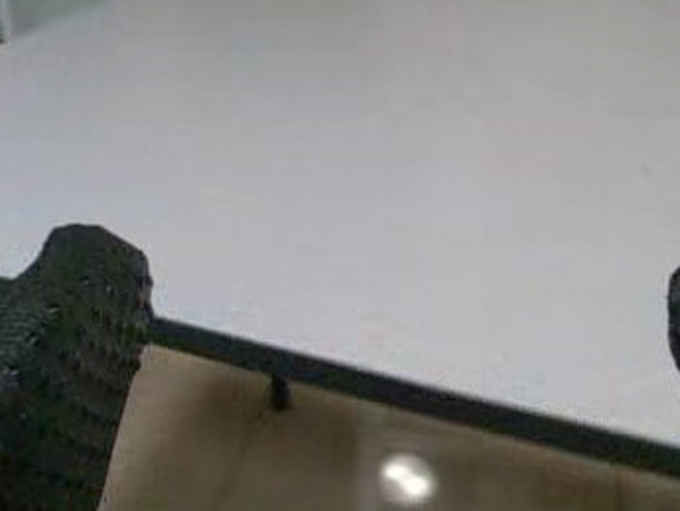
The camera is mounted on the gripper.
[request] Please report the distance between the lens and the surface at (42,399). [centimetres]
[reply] 7.2 centimetres
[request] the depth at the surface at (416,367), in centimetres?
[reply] 31.5 centimetres
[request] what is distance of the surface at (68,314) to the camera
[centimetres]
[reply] 8.0 centimetres
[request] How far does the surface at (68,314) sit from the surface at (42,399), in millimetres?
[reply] 10 millimetres
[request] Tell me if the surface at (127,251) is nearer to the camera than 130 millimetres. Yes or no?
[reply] yes
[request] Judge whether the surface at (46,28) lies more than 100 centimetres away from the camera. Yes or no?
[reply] no
